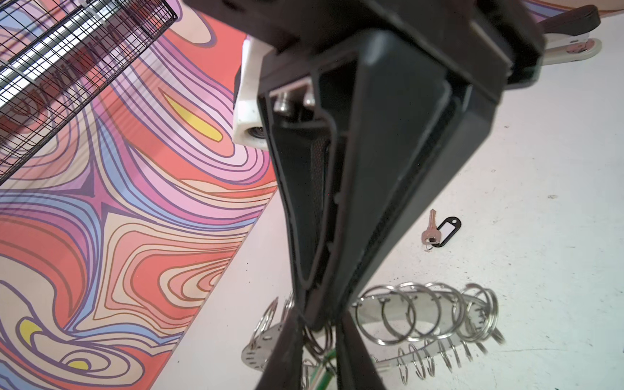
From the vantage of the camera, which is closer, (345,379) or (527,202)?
(345,379)

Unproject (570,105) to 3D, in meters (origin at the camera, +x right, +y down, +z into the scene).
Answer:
(0.353, -0.114, 0.312)

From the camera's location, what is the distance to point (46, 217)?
430 millimetres

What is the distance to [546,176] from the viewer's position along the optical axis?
28.7 cm

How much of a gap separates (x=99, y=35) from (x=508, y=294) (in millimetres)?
677

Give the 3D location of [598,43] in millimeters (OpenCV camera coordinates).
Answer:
(410, -203, 322)

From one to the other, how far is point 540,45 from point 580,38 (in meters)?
0.437

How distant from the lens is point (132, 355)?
1.755 ft

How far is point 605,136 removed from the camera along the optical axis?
0.271 m

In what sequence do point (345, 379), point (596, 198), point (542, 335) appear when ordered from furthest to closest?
1. point (596, 198)
2. point (542, 335)
3. point (345, 379)

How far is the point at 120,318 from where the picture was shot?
51.3 centimetres

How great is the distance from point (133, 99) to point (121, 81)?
0.032m

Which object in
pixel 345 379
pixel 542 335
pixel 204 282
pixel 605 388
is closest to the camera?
pixel 345 379

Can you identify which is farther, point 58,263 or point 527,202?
point 58,263

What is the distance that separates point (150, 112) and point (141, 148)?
0.069 m

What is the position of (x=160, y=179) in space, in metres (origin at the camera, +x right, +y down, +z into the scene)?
(-0.319, -0.033, 0.519)

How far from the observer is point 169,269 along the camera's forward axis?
1.819 ft

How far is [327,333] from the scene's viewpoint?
0.087m

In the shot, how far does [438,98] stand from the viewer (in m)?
0.050

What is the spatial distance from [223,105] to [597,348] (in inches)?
26.34

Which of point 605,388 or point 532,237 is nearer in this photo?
point 605,388

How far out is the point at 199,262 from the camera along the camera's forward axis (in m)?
0.591

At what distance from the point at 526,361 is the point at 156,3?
700 millimetres
